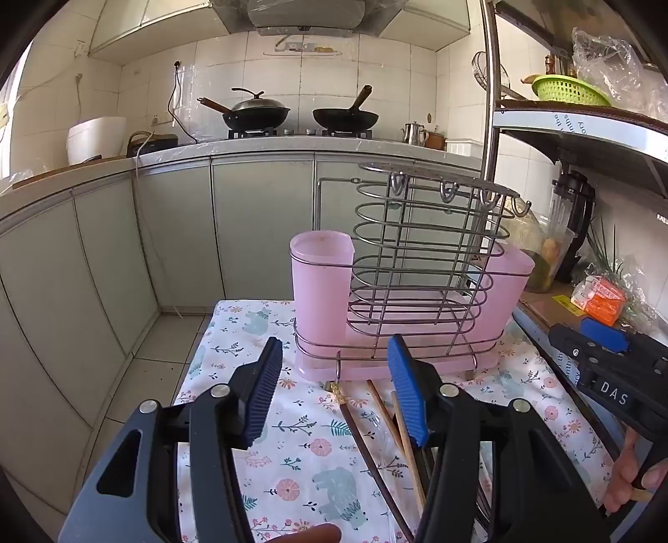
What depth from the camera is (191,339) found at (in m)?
0.966

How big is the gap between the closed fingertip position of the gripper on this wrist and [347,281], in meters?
0.109

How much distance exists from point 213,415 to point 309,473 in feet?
0.603

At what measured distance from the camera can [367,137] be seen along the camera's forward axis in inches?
41.00

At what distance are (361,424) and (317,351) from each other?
0.094 m

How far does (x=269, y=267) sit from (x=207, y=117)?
0.998m

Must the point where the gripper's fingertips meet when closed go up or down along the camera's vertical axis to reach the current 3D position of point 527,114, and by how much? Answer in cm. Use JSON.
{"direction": "up", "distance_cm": 35.6}

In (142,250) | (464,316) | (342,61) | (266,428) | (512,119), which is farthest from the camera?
(342,61)

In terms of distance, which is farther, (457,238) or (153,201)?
(457,238)

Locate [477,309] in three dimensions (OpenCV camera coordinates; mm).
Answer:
(168, 40, 267)

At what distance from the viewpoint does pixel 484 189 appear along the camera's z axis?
0.174 m

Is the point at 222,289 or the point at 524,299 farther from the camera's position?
the point at 222,289

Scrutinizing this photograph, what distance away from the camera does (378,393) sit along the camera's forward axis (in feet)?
0.896

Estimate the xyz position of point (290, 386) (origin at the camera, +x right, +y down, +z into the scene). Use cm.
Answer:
(-5.0, 12.8, 27.3)

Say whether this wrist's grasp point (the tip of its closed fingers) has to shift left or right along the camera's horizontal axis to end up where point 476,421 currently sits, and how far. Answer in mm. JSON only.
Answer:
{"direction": "right", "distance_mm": 42}

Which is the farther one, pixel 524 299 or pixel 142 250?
pixel 142 250

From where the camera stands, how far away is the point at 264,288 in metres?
1.079

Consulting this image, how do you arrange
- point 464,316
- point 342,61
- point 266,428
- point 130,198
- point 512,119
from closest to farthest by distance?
point 266,428 < point 464,316 < point 512,119 < point 130,198 < point 342,61

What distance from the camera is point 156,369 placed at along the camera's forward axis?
2.569ft

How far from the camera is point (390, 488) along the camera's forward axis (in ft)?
0.554

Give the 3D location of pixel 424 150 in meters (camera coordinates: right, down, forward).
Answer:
(0.356, -0.490, 0.881)

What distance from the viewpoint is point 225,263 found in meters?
0.997

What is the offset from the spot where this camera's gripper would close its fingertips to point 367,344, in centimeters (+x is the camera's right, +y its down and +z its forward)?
(3.8, 4.3, 15.0)

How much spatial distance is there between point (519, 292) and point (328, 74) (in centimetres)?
148.8

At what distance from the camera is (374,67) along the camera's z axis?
1.133 meters

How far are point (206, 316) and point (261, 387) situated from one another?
3.917 feet

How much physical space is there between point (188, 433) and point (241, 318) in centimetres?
32.4
